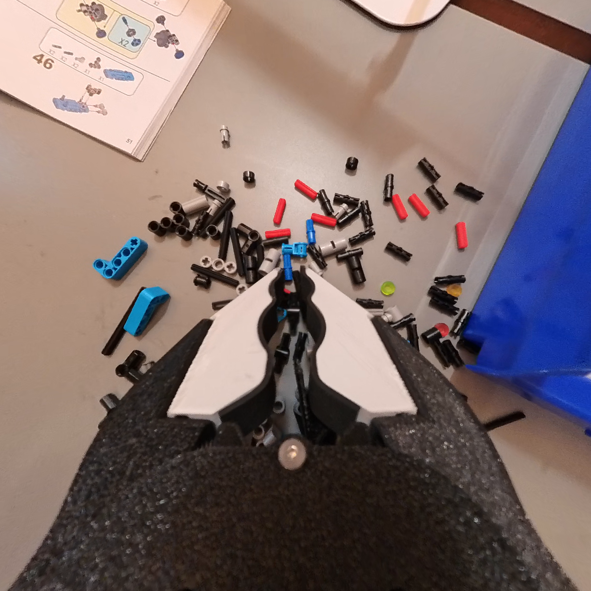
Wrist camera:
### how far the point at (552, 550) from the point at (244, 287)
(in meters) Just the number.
0.224

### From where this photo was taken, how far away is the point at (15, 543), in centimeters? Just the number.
14.6

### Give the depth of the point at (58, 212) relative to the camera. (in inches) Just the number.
6.5

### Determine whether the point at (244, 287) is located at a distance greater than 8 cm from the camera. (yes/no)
yes

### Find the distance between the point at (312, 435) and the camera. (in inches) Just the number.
5.6

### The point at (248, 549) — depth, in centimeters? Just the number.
4.0

